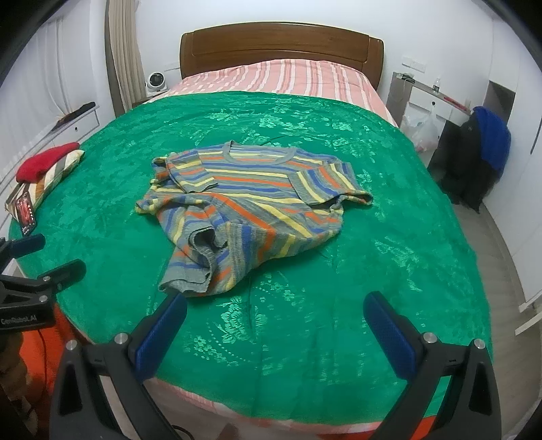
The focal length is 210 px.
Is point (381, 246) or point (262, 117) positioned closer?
point (381, 246)

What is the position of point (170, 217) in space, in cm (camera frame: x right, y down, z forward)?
(-17.5, -2.8, 32.2)

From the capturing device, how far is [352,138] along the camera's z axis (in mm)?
572

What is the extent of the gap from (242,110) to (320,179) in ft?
1.81

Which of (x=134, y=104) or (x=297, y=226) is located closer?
(x=297, y=226)

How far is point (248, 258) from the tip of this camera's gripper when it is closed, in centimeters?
13.5

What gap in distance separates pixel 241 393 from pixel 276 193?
12.64 inches

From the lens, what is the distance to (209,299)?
0.26 meters

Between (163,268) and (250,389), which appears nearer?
(250,389)

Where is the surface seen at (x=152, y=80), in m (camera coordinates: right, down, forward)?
(-1.250, -1.581, 1.429)

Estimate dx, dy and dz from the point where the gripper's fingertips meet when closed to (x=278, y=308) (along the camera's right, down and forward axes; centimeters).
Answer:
(0.4, 5.7, 12.1)

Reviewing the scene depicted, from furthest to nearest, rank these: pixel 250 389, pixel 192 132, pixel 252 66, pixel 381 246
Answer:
pixel 252 66, pixel 192 132, pixel 381 246, pixel 250 389

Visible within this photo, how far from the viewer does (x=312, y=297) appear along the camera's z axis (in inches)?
10.19

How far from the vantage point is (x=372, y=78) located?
1.23 meters

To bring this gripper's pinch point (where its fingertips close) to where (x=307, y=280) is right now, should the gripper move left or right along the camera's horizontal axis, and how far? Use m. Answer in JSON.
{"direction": "right", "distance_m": 0.043}

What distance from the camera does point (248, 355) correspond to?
0.710 ft

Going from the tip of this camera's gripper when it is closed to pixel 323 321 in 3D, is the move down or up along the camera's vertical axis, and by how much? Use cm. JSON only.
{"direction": "down", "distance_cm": 7.3}

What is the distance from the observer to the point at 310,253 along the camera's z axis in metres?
0.30

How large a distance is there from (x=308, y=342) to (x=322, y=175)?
321 mm

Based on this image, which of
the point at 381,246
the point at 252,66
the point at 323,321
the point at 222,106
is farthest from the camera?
the point at 252,66

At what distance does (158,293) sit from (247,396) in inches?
7.21

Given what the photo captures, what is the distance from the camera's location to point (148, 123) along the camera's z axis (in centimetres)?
68.4

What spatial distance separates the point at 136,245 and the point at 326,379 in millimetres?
351

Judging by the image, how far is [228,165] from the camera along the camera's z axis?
0.44 metres

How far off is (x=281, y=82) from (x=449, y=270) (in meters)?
1.40

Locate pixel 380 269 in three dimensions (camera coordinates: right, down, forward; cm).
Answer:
(15.9, 5.3, 28.1)

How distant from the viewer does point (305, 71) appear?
44.75 inches
